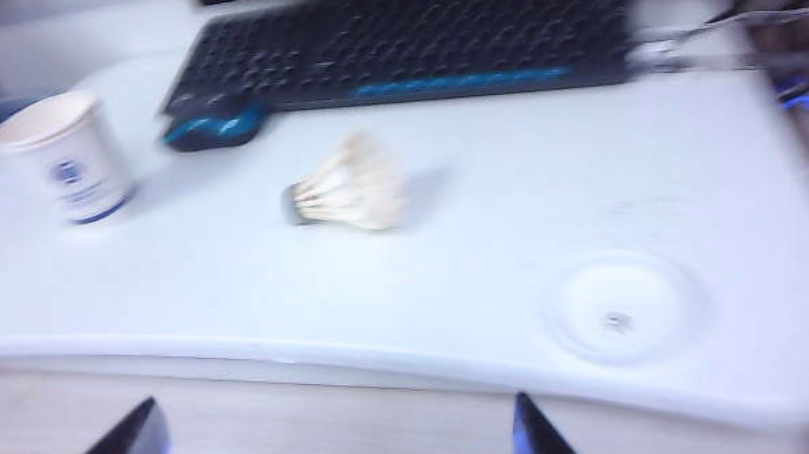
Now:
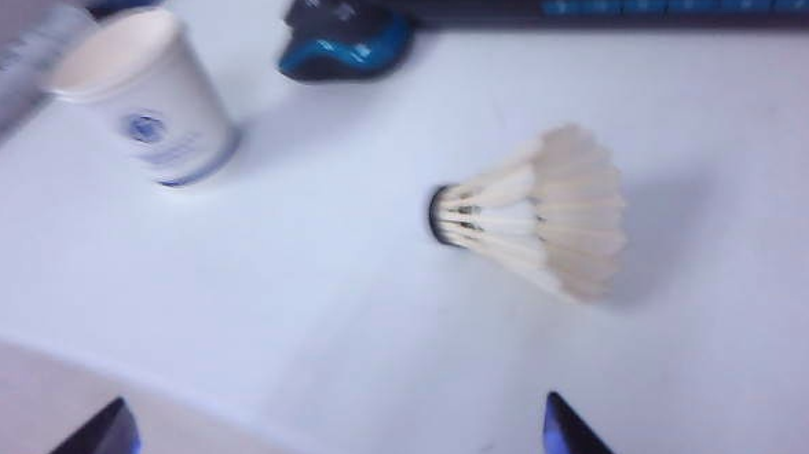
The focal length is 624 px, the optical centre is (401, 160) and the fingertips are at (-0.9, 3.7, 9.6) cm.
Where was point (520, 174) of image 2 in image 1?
[339, 171]
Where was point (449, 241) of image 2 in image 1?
[303, 215]
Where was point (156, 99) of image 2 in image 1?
[76, 150]
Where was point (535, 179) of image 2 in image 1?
[350, 173]
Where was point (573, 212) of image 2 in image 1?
[376, 188]
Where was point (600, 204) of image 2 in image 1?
[391, 182]
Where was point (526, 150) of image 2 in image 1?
[339, 154]
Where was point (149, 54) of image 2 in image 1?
[73, 114]
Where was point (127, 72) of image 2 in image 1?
[57, 127]
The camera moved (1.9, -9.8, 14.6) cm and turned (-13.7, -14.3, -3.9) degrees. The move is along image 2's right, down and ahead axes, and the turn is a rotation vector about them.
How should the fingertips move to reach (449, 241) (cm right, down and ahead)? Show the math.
In image 1: (303, 215)
Lens distortion: small
With the camera's turn undone = (303, 215) rotated by (13.7, 14.3, 3.9) degrees = (462, 63)
Shift in y = 63 - 241 = -178 px
Pixels from centre = 63 - 160 = -97 px
Depth = (focal length * move down - pixels from centre * move ahead) / shift = (624 * (-9.8) - (-97) * 14.6) / (-178) = (-6115.2 - (-1416.2)) / (-178) = -4699 / (-178) = 26.4 cm
Right of the camera = (x - centre x) * depth / focal length = (449 - 401) * 26.4 / 624 = 2.0 cm
Down from the camera = (y - centre y) * depth / focal length = (241 - 160) * 26.4 / 624 = 3.4 cm
Offset = (right, down, depth) - fingertips = (2.0, 3.4, 26.4) - (-0.9, 3.7, 9.6) = (2.9, -0.3, 16.8) cm
Between the fingers? no
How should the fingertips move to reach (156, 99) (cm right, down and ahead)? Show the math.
In image 1: (76, 150)
Lens distortion: small
With the camera's turn undone = (76, 150) rotated by (13.7, 14.3, 3.9) degrees = (254, -12)
Shift in y = -12 - 99 = -111 px
Pixels from centre = -12 - 160 = -172 px
Depth = (focal length * move down - pixels from centre * move ahead) / shift = (624 * (-9.8) - (-172) * 14.6) / (-111) = (-6115.2 - (-2511.2)) / (-111) = -3604 / (-111) = 32.5 cm
Right of the camera = (x - centre x) * depth / focal length = (156 - 401) * 32.5 / 624 = -12.8 cm
Down from the camera = (y - centre y) * depth / focal length = (99 - 160) * 32.5 / 624 = -3.2 cm
Offset = (right, down, depth) - fingertips = (-12.8, -3.2, 32.5) - (-0.9, 3.7, 9.6) = (-11.9, -6.9, 22.9) cm
Between the fingers? no
